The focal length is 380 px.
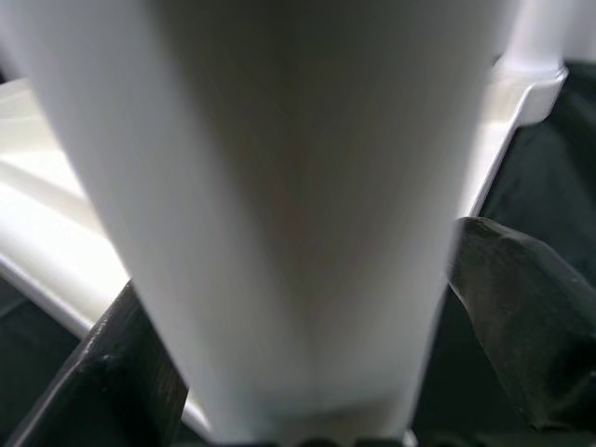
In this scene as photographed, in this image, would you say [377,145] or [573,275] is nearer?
[377,145]

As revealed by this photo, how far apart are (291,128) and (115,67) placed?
2.3 centimetres

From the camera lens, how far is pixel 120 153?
51mm

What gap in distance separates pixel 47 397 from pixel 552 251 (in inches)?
3.45

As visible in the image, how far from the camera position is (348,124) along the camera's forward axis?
0.041 metres

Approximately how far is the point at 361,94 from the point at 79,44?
3.6cm

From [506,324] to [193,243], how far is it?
58 mm

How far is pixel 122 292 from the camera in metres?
0.070

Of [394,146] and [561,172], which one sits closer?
[394,146]

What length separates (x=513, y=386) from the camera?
0.216 ft

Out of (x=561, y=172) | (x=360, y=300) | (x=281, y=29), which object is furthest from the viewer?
(x=561, y=172)

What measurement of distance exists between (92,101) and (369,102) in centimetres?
3.6

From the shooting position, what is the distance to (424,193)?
2.56 inches

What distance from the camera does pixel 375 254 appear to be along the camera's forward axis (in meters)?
0.053

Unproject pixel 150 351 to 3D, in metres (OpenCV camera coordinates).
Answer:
(-0.024, 0.022, 0.061)

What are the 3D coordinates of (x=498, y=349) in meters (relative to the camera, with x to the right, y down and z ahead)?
(0.037, 0.024, 0.070)

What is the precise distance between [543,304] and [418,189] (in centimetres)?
2.9

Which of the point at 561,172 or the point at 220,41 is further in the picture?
the point at 561,172

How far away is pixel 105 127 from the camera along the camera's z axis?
51mm

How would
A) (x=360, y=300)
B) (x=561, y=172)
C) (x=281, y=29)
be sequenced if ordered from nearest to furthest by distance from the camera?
(x=281, y=29) < (x=360, y=300) < (x=561, y=172)

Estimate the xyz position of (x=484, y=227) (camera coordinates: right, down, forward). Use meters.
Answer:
(0.040, 0.002, 0.080)

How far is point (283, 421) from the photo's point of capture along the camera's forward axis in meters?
0.063

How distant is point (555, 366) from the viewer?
0.197ft
